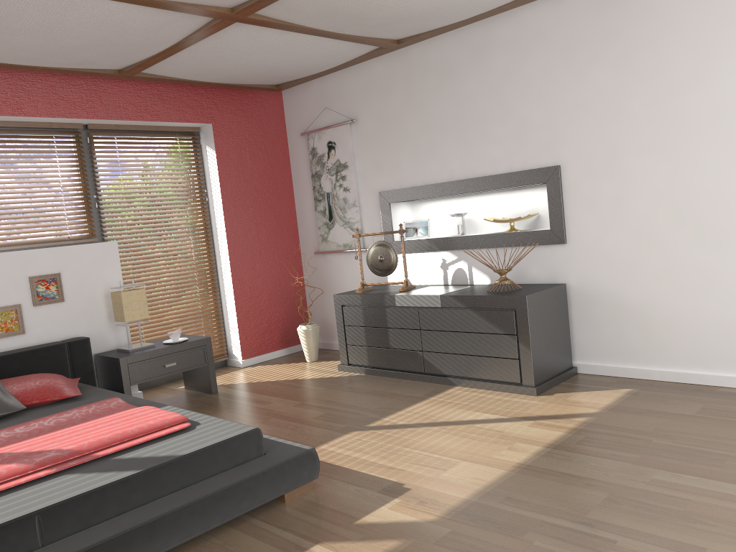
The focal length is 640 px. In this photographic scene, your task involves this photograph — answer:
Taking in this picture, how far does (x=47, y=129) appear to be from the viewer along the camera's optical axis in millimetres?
4631

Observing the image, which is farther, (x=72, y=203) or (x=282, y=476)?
(x=72, y=203)

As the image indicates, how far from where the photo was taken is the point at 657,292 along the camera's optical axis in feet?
12.5

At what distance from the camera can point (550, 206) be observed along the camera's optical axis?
165 inches

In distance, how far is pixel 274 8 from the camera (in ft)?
11.7

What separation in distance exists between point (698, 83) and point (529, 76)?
1054mm

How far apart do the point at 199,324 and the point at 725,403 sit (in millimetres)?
3949

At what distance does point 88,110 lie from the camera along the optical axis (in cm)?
464

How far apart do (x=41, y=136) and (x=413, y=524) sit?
3.85m

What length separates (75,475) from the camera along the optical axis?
242 cm

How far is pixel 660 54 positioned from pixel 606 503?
2548 mm

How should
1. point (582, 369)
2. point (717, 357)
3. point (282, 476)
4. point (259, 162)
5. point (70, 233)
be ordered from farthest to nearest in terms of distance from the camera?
point (259, 162)
point (70, 233)
point (582, 369)
point (717, 357)
point (282, 476)

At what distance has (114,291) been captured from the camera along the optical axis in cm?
466

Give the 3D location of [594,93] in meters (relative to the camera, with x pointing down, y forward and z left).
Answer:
(-1.12, 3.90, -1.38)

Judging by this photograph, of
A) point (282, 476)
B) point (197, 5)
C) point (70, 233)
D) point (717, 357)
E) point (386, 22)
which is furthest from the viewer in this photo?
point (70, 233)

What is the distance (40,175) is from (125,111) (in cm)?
78

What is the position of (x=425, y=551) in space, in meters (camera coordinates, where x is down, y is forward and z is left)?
(0.95, 2.19, -0.20)

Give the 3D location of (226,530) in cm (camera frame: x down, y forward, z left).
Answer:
(100, 251, 56)

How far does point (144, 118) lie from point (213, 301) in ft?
5.31

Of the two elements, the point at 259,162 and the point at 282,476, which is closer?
the point at 282,476

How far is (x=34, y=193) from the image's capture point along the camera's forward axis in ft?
15.1

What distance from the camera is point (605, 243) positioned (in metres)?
3.98

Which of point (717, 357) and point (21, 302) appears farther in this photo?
point (21, 302)
